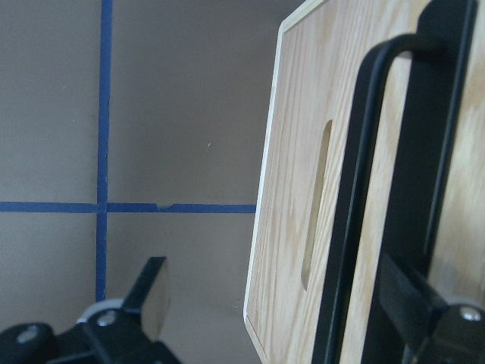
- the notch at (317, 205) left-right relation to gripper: right
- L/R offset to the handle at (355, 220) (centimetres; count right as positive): +3.1
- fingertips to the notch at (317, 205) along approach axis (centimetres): 9.3
